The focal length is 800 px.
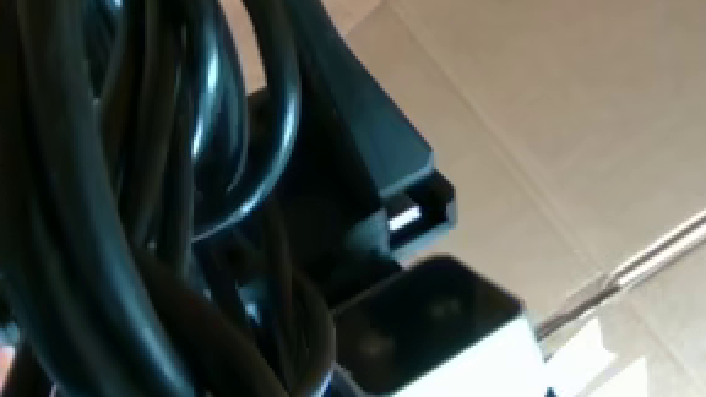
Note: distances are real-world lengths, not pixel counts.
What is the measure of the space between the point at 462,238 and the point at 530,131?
157mm

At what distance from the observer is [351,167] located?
0.213 m

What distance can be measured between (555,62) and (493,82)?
0.235 feet

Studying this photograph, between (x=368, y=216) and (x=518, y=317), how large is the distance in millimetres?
54

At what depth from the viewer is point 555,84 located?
35.46 inches

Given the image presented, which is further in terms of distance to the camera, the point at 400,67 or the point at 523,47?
the point at 400,67

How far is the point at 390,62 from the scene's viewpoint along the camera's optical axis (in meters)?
0.966

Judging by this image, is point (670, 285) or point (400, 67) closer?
point (670, 285)

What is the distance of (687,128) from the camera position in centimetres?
85.8

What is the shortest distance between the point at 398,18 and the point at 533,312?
0.388 m

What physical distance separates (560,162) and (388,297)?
2.479 feet

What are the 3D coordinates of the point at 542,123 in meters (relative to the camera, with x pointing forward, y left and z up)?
(0.915, -0.215, 0.084)

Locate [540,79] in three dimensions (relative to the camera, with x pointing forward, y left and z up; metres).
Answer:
(0.905, -0.210, 0.133)

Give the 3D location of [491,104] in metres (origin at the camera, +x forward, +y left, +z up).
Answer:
(0.932, -0.160, 0.109)

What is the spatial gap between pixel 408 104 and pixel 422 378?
0.815 meters

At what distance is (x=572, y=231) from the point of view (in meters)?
0.930

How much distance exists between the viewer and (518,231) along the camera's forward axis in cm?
95.4

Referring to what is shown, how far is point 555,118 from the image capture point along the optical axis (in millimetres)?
909

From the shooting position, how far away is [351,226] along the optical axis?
0.213 m

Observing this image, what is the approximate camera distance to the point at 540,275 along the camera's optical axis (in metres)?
0.955
